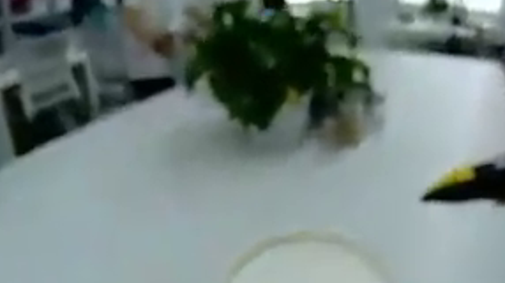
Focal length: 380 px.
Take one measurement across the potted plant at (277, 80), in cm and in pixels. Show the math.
Physical size ≈ 23.8 cm
Endpoints: (272, 121), (287, 11)
Apparent size = √((287 - 272)² + (121 - 11)²) = 111 px
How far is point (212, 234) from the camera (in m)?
0.539
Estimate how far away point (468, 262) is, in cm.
45.1
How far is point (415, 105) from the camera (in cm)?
107.8
